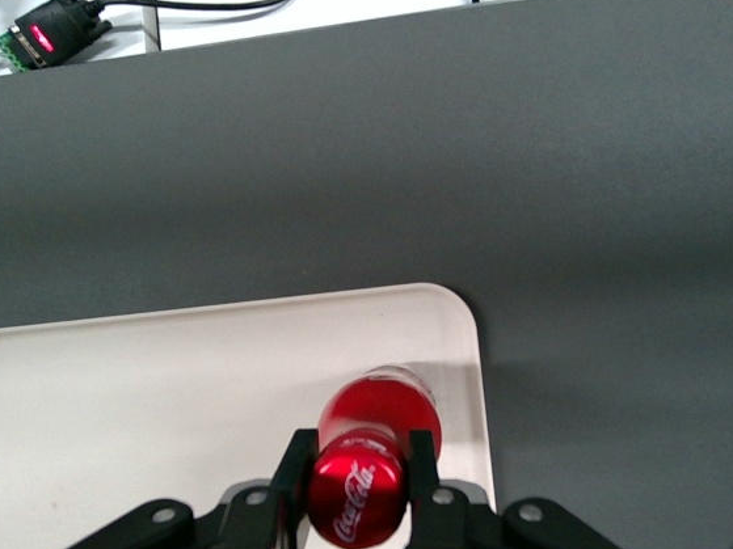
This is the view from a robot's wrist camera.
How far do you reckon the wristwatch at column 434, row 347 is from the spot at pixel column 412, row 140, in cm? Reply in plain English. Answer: I can't answer that: there isn't a wristwatch in the photo.
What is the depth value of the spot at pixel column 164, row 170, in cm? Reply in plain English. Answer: Somewhere near 36.2 cm.
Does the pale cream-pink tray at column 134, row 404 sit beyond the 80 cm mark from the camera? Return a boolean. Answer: false
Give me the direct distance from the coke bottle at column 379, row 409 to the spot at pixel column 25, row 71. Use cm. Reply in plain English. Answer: Just about 38.3 cm.
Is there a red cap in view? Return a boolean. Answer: true
